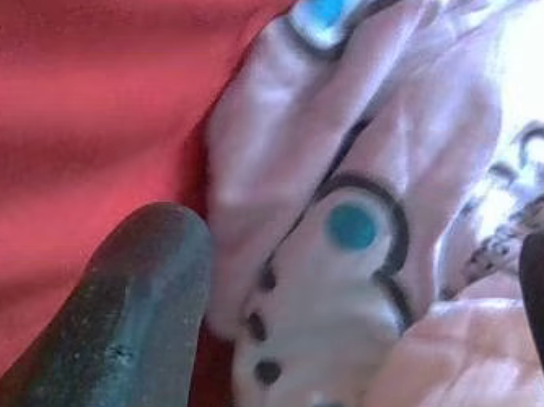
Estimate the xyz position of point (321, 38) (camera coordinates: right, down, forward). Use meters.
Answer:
(0.025, -0.085, 0.338)

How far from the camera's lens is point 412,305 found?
1.120 ft

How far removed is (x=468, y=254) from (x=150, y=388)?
28.7 centimetres

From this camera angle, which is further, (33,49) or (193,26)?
(193,26)

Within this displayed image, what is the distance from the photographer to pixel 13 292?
278 mm

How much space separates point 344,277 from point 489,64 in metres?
0.133

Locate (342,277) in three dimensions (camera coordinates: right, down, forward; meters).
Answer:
(0.038, 0.039, 0.350)

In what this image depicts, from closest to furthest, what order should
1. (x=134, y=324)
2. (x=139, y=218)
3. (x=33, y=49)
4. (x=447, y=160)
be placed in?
(x=134, y=324) → (x=139, y=218) → (x=33, y=49) → (x=447, y=160)

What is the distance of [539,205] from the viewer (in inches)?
13.40

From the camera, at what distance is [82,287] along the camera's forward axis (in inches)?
3.05

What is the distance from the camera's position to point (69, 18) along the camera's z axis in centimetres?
18.8

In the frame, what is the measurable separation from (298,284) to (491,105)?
139 mm

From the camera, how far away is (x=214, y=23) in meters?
0.258

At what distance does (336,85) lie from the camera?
0.339 metres

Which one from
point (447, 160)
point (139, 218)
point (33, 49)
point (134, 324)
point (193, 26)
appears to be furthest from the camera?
point (447, 160)

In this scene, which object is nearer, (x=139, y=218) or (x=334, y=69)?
(x=139, y=218)

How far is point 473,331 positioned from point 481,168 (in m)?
0.094

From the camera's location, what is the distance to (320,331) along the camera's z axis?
1.196 ft

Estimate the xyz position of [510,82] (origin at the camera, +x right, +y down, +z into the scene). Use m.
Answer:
(0.123, -0.063, 0.333)

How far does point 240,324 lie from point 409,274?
116 mm

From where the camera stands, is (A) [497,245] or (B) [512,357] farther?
(A) [497,245]

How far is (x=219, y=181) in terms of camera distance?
36.0 cm

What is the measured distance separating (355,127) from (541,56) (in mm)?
106
